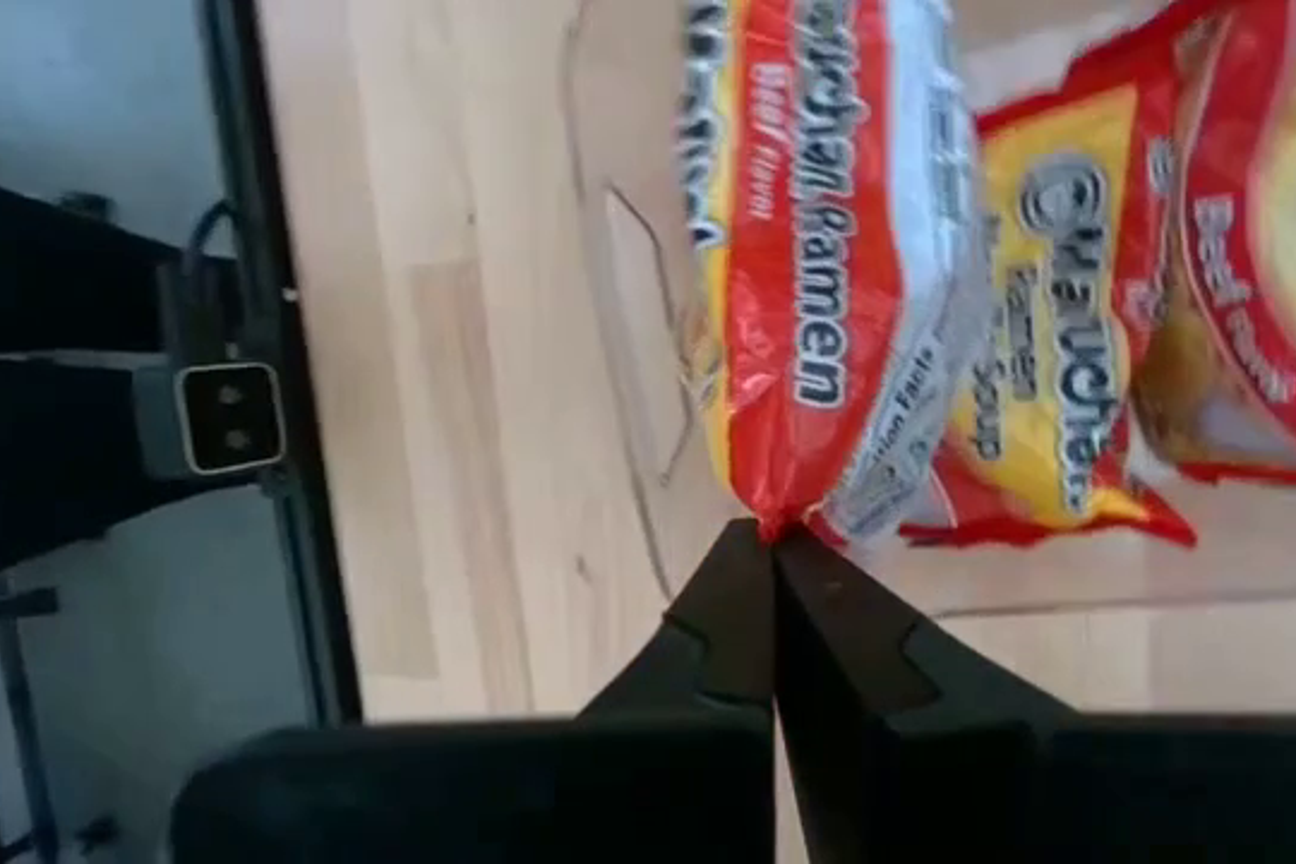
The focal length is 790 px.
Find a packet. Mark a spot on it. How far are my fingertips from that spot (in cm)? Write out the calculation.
Where the fingertips would meet: pixel (780, 568), depth ≈ 10.9 cm
Packet: pixel (1035, 481), depth ≈ 19.3 cm
Forward = object depth - fingertip depth = 19.3 - 10.9 = 8.4 cm
Right of the fingertips ≈ 7.1 cm
Down from the fingertips ≈ -0.7 cm
Total distance = √(forward² + right² + down²) = √(8.4² + 7.1² + (-0.7)²) = 11.0 cm
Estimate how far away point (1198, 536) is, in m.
0.248
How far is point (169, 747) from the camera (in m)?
1.640
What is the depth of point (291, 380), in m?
0.344
